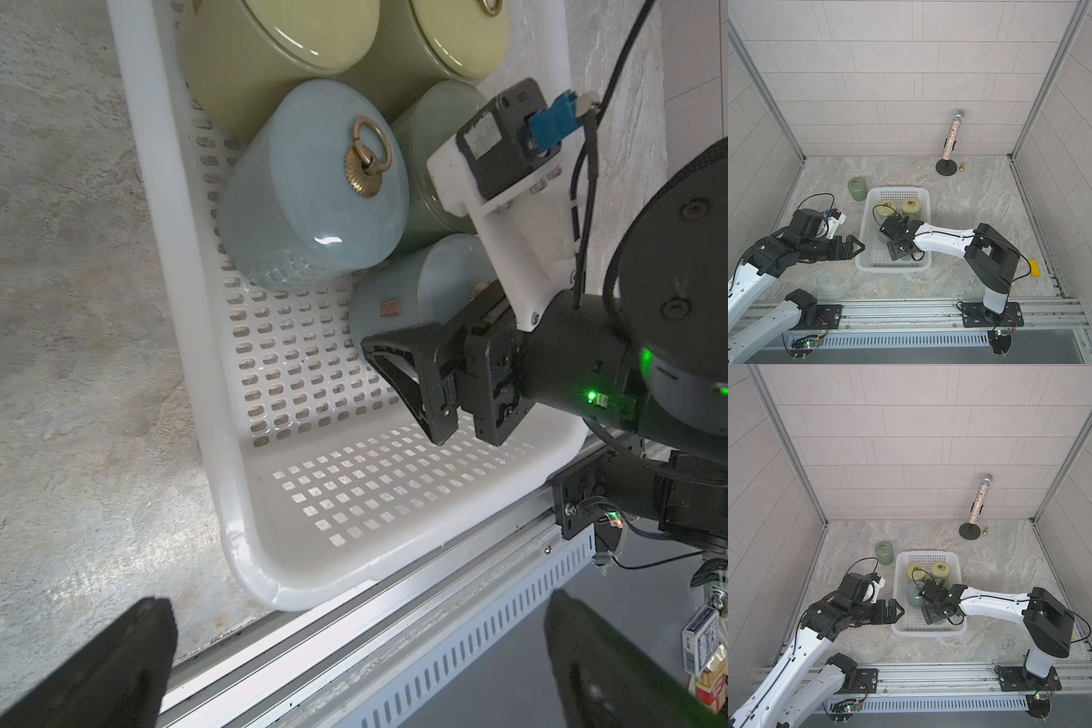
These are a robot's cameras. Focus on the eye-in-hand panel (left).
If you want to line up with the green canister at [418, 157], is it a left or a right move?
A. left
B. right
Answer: B
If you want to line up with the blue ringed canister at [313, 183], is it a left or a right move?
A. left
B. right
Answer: A
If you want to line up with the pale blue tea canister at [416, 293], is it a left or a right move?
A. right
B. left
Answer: A
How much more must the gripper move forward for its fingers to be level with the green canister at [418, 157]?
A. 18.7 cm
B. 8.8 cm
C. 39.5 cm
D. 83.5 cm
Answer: A
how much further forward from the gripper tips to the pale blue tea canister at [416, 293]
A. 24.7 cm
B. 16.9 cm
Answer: B
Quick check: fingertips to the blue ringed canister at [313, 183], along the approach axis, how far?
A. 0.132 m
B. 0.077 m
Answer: A
